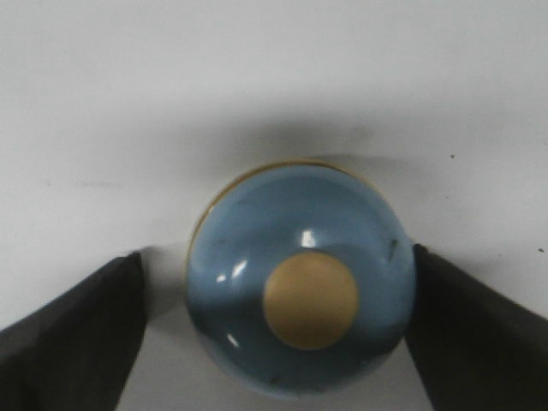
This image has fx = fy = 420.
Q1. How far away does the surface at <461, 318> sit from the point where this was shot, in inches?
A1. About 3.4 inches

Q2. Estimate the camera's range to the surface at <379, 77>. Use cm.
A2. About 13.1 centimetres

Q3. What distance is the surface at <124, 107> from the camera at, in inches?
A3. About 5.1 inches

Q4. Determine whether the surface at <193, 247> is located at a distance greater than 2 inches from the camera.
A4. Yes

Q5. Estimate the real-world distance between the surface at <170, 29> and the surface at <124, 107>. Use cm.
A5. About 2.8 centimetres

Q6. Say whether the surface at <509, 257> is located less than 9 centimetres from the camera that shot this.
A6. No

